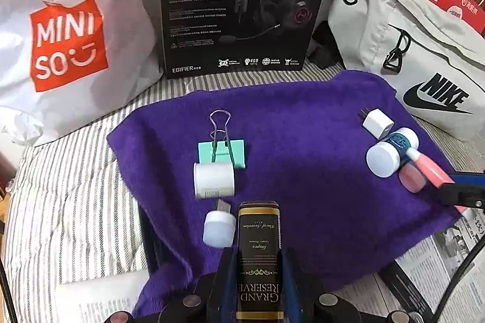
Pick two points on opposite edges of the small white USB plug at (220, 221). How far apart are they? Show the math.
Physical size ≈ 3.6 cm
Opposite edges: (215, 247), (224, 201)
Apparent size = √((224 − 215)² + (247 − 201)²) = 47 px
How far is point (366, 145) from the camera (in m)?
0.26
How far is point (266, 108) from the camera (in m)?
0.25
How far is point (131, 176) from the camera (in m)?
0.17
